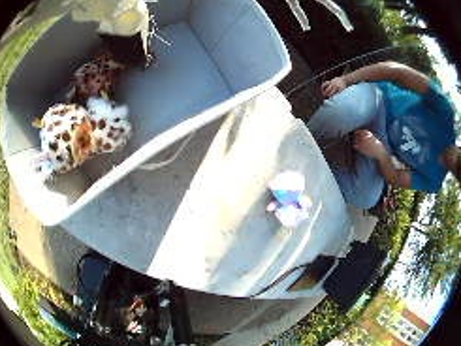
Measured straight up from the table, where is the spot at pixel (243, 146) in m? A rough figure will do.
It's 0.00 m up.
